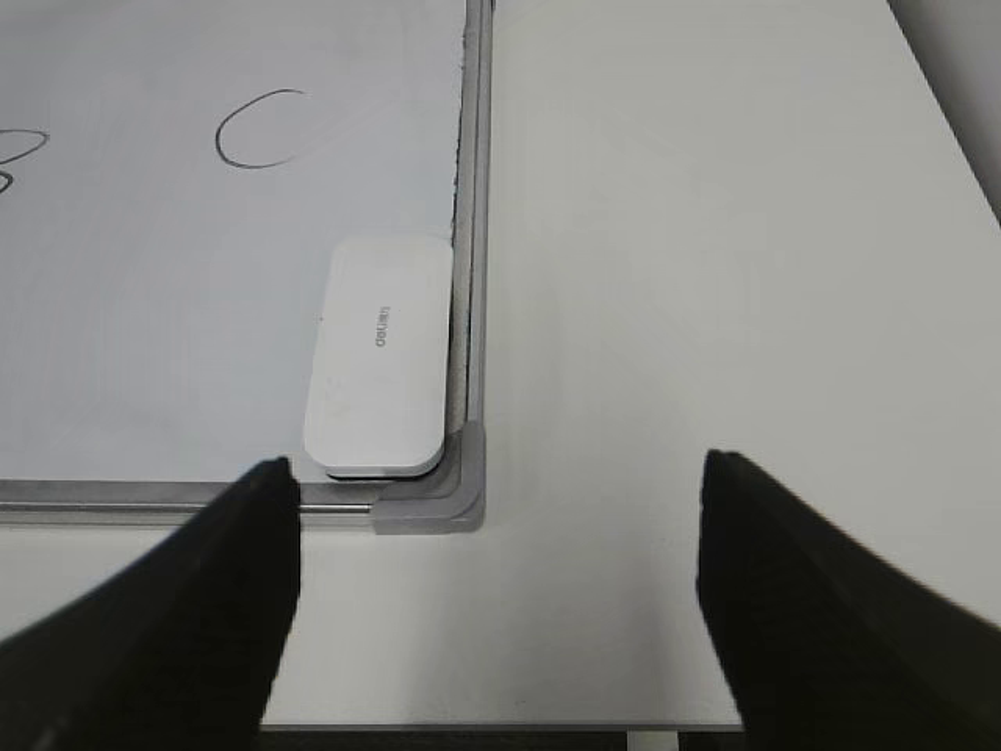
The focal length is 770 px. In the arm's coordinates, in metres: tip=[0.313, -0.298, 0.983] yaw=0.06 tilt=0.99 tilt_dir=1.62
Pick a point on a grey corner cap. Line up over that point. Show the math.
Grey corner cap: pixel (455, 487)
Going straight down, the gripper lands at: (481, 701)
Gap right in the image ≈ -0.011 m
Gap up in the image ≈ 0.082 m
Image right, in the arm's axes = (cos(yaw), sin(yaw)) = (cos(0.06), sin(0.06)) = (0.998, 0.060)
Image up, in the arm's axes = (-sin(yaw), cos(yaw)) = (-0.060, 0.998)
Move = gap right × image right + gap up × image up = -0.011 × (0.998, 0.060) + 0.082 × (-0.060, 0.998) = (-0.016, 0.081) m
Target = tip + move = (0.313, -0.298) + (-0.016, 0.081) = (0.297, -0.217) m
Length of the move = √((-0.016)² + 0.081²) = 0.083 m
Already lined up (within 0.02 m)? 0.083 ≥ 0.02, so no
